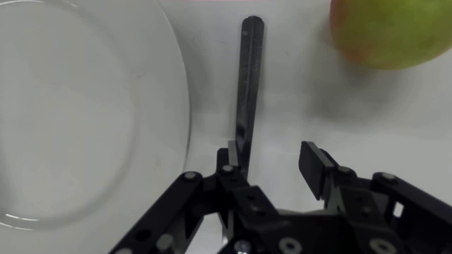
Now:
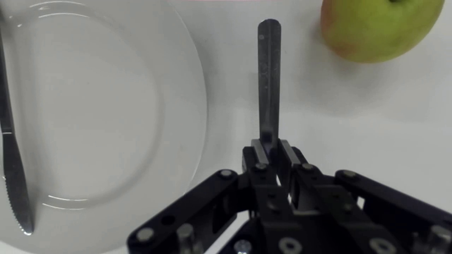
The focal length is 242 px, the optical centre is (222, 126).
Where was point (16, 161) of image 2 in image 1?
out of view
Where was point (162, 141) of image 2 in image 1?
[139, 154]
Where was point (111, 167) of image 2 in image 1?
[80, 183]
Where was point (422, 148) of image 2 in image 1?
[448, 173]
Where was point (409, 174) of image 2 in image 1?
hidden
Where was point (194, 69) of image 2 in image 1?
[176, 72]
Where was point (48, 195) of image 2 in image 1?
[6, 214]
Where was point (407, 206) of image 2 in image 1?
on the gripper
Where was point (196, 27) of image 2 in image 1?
[183, 23]
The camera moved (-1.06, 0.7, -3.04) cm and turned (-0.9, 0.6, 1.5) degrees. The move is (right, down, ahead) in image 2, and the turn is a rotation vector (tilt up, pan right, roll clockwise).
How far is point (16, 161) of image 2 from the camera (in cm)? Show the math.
Same point in image 1: out of view, so can't triangulate
Estimated depth ≈ 20.5 cm
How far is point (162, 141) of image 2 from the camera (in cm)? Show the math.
Same point in image 1: (139, 154)
Lens distortion: small
Without the rotation = (139, 154) rotated by (0.9, -0.6, -1.5) degrees = (137, 152)
Disparity in x = 137 − 162 = -25 px
Pixels from centre = 137 − 222 = -85 px
Depth = (focal length × move right − pixels from centre × move ahead) ÷ disparity = (242 × (-1.06) − (-85) × (-3.04)) ÷ (-25) = (-256.52 − 258.4) ÷ (-25) = -514.92 ÷ (-25) = 20.6 cm
